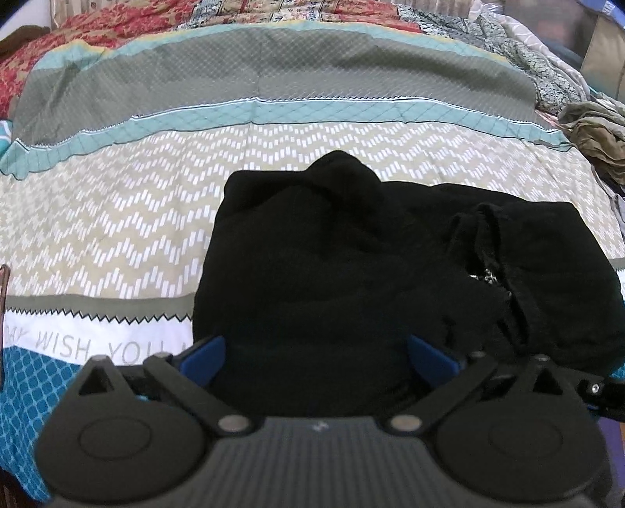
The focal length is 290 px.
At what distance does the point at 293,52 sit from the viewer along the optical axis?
0.461 meters

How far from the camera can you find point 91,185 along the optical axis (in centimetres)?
28.0

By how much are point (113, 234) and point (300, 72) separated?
0.464 metres

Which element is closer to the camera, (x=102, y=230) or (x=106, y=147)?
(x=102, y=230)

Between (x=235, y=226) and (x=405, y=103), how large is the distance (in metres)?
0.406

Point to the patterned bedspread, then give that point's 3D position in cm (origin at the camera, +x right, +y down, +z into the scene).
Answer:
(116, 219), at (-20.9, -5.2, 24.4)

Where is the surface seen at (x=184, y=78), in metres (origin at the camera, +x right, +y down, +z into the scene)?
(-0.276, -0.388, 0.451)

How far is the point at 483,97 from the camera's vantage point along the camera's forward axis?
1.654 ft

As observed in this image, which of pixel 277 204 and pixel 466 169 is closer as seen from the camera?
pixel 277 204

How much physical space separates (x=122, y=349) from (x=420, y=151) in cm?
38.4

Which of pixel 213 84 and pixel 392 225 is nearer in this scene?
pixel 392 225

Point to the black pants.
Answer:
(350, 265)

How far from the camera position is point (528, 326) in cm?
16.5

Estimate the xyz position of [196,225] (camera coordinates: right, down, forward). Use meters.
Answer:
(-0.112, -0.040, 0.246)

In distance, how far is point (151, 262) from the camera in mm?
222

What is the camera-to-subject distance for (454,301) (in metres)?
0.161

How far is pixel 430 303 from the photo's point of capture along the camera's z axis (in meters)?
0.160

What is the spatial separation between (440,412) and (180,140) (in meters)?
0.414

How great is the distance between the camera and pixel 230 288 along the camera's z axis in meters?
0.154
